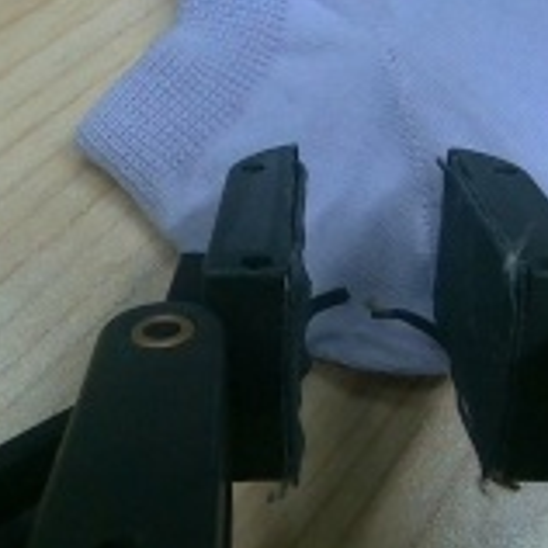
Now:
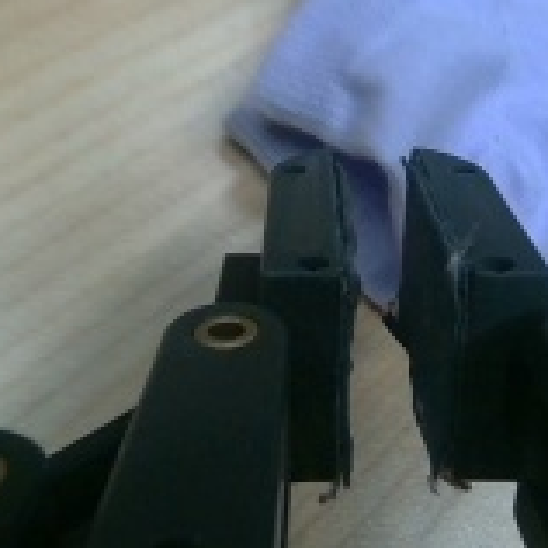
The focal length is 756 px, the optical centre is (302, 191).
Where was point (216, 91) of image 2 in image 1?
[46, 139]
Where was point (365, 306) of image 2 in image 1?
hidden
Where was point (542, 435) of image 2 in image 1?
on the gripper
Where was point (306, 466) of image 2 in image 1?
on the gripper
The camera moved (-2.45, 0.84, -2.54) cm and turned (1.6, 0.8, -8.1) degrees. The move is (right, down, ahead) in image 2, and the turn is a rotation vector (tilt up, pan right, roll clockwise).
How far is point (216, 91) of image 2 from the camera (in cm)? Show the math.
In image 1: (46, 139)
Lens distortion: small
Without the rotation = (46, 139) rotated by (-1.6, -0.8, 8.1) degrees = (43, 124)
Parallax in x = 43 - 216 = -173 px
Pixels from centre = 43 - 302 = -259 px
Depth = (focal length * move right - pixels from centre * move ahead) / parallax = (756 * (-2.45) - (-259) * (-2.54)) / (-173) = (-1852.2 - 657.86) / (-173) = -2510.06 / (-173) = 14.5 cm
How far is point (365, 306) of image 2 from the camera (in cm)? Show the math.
In image 1: hidden, so can't triangulate
Depth ≈ 11.4 cm
